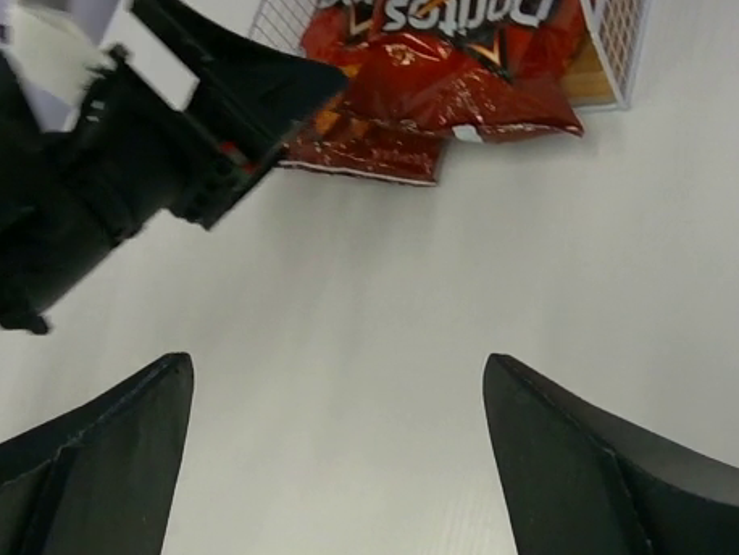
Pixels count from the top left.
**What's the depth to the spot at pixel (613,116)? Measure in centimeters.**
I'd say 42.1 centimeters.

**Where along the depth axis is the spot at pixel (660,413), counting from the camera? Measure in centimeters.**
Approximately 34.1 centimeters.

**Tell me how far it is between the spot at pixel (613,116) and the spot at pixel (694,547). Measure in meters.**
Roughly 0.402 meters in a straight line.

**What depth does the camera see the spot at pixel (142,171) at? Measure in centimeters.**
The spot at pixel (142,171) sits about 30.4 centimeters away.

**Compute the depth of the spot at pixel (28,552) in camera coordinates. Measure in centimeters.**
Roughly 7.2 centimeters from the viewpoint.

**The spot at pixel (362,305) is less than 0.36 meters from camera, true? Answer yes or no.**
No

